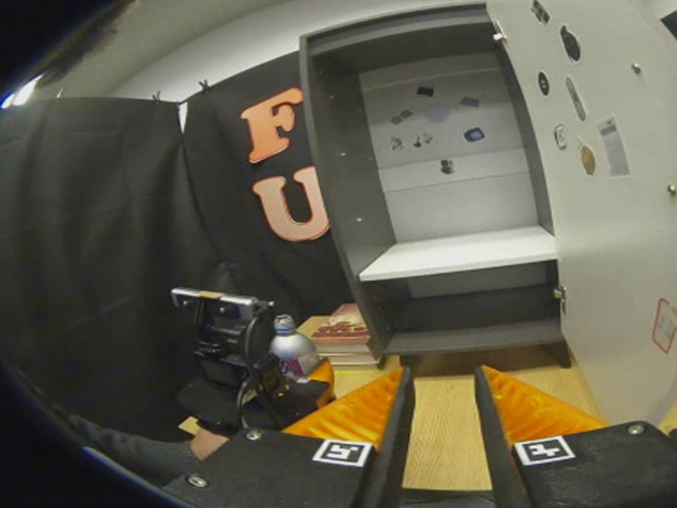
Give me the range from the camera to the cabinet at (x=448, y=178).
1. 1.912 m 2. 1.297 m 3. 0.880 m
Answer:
3
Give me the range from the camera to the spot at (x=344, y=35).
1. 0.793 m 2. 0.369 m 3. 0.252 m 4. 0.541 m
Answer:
4
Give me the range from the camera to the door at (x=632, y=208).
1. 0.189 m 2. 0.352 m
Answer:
1
